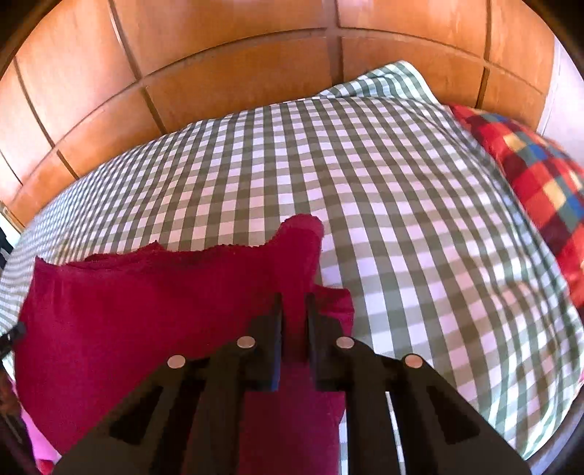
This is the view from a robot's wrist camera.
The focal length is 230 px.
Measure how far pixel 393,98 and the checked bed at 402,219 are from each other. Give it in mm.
Straight line: 305 mm.
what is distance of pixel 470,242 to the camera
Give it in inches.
That's 6.7 in.
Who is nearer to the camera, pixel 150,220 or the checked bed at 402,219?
The checked bed at 402,219, it seems.
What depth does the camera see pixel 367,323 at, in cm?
About 15.2 cm.
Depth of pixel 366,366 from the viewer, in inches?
I'd estimate 2.6 in.
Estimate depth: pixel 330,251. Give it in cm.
Close to 18.9 cm.
